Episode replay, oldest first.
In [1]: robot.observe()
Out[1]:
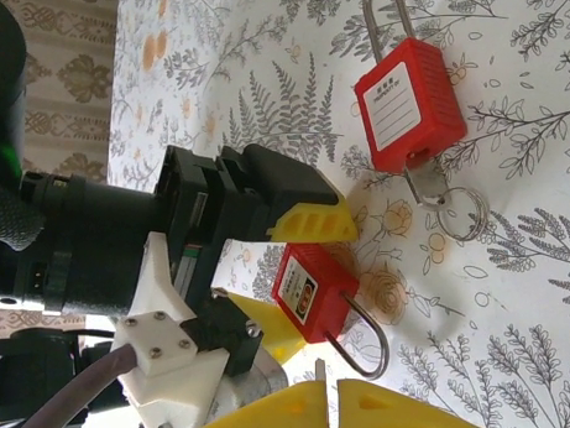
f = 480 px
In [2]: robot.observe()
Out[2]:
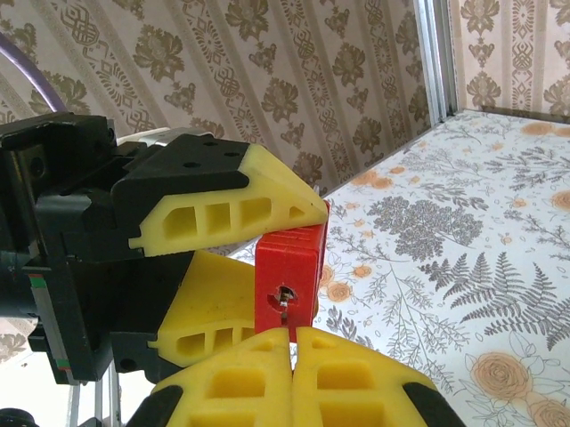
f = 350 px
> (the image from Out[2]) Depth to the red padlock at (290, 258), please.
10.9 cm
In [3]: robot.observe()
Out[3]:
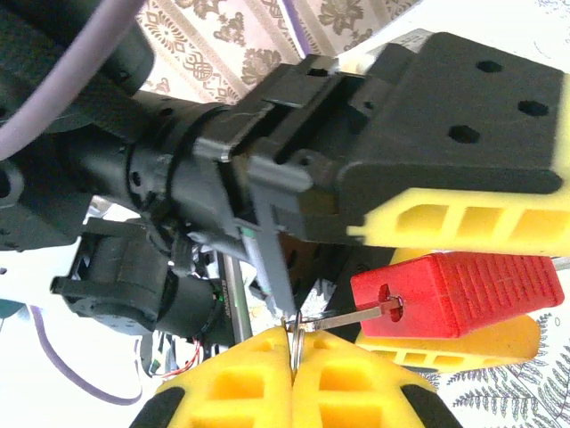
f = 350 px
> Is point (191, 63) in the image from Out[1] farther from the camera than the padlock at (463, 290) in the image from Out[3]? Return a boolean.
true
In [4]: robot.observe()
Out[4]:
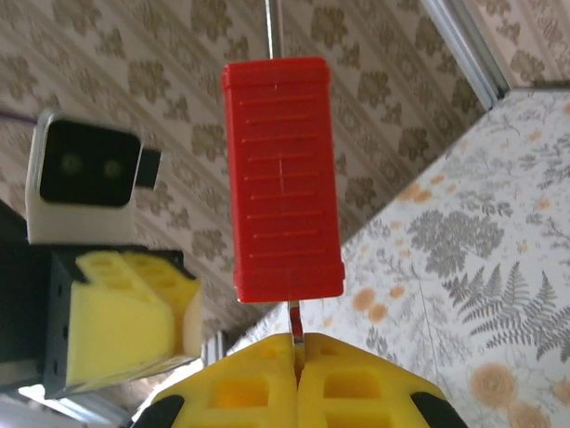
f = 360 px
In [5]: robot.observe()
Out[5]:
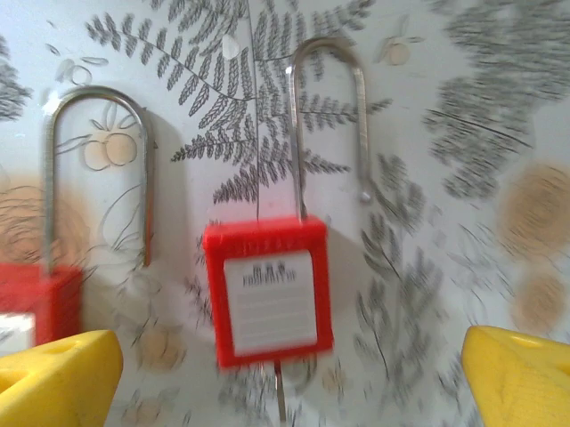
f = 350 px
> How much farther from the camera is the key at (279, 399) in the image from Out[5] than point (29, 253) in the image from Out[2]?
3.9 cm
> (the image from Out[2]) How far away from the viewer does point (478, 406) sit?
26.6 cm
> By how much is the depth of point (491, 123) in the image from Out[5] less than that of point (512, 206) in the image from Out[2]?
28.4 cm
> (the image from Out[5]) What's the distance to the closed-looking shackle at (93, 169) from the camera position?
11.2 cm
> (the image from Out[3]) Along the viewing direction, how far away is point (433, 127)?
6.6 cm
